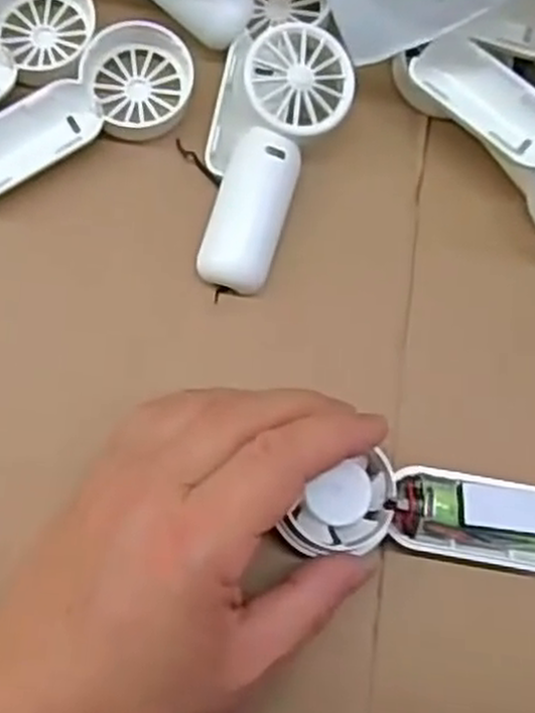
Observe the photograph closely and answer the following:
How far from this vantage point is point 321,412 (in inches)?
10.88

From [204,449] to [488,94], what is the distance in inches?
7.61

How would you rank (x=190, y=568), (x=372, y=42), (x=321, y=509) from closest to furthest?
(x=190, y=568) → (x=321, y=509) → (x=372, y=42)

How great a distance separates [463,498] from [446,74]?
0.173m

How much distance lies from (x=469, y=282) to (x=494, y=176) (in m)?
0.049

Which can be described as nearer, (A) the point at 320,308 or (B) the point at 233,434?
(B) the point at 233,434

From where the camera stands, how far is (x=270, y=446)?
25.7 cm

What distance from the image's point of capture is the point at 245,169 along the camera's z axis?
32.3 centimetres

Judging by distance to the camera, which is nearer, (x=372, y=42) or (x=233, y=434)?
(x=233, y=434)

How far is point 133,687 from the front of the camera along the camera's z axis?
238mm

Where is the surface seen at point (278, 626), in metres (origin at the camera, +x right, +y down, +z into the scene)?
(0.003, 0.088, 0.270)

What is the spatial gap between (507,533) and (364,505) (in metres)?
0.054

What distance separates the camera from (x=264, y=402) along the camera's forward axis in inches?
10.88

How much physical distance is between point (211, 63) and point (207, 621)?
0.225 m

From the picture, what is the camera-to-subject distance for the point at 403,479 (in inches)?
12.07

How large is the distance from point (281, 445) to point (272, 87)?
149mm

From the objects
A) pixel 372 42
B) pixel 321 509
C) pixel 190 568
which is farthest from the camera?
pixel 372 42

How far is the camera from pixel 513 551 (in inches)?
12.10

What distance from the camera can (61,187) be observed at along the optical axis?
33.4cm

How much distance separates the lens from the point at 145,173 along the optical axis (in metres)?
0.337

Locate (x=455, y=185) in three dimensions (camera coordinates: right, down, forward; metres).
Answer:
(0.081, -0.074, 0.351)

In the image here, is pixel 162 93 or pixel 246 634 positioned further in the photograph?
pixel 162 93

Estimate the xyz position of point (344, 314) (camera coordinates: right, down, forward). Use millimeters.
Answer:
(31, -18, 334)
